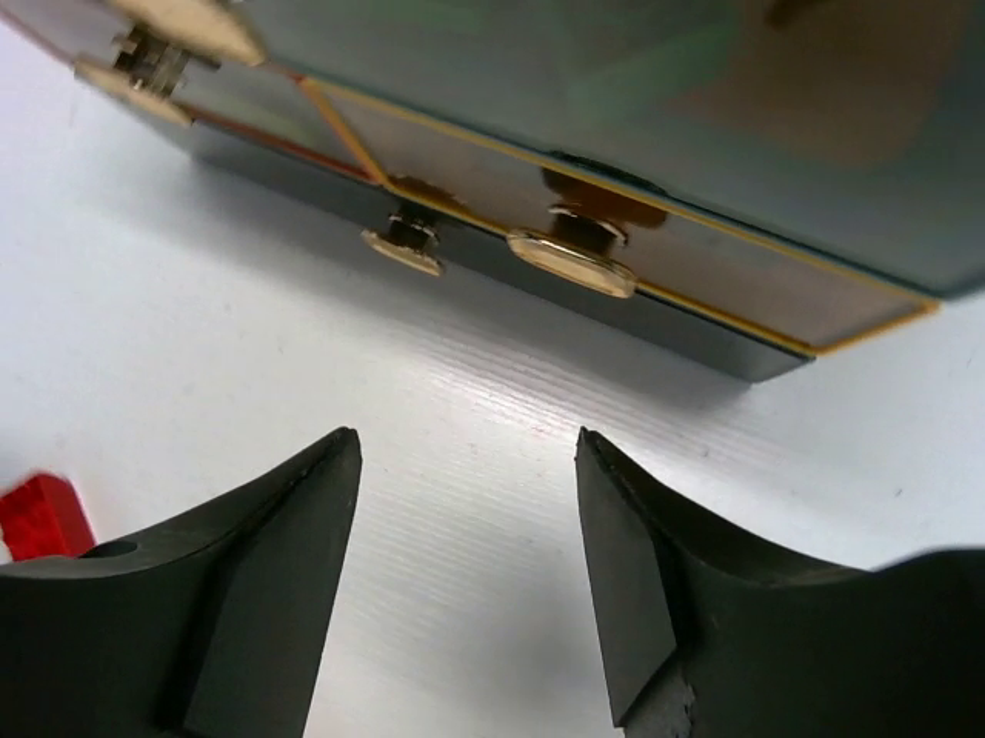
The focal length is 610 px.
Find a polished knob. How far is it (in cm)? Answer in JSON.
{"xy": [579, 245], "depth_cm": 16.8}
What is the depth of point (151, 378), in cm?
32.7
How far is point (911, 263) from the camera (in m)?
0.114
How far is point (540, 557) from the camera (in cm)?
28.1
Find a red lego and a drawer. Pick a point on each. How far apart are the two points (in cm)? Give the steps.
Red lego: pixel (42, 518), depth ≈ 30.7 cm
Drawer: pixel (710, 265), depth ≈ 16.0 cm
Gap in the image plane ≈ 30.8 cm
Depth gap = 30.7 - 16.0 = 14.7 cm
Total distance = √(gap in the image plane² + depth gap²) = √(30.8² + 14.7²) = 34.1 cm
